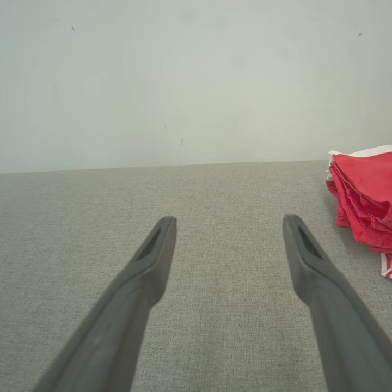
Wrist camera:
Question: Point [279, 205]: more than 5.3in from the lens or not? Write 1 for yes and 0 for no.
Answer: 1

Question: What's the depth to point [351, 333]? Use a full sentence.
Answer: The depth of point [351, 333] is 2.2in.

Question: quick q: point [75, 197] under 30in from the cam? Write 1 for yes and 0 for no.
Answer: 1

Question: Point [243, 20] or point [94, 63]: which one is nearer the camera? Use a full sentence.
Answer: Of the two, point [243, 20] and point [94, 63], the one nearest the camera is point [243, 20].

